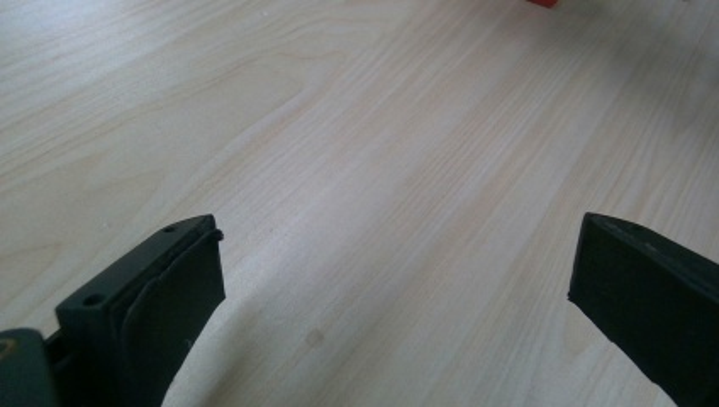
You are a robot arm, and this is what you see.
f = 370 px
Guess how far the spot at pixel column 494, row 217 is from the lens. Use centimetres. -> Somewhere near 16.5 centimetres.
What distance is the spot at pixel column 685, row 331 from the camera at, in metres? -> Depth: 0.064 metres.
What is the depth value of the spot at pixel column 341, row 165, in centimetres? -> The depth is 16.0 centimetres.
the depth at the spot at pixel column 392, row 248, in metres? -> 0.149 metres or so.
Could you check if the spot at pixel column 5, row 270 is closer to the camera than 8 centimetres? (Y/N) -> N
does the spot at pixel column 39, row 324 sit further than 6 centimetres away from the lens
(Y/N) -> Y
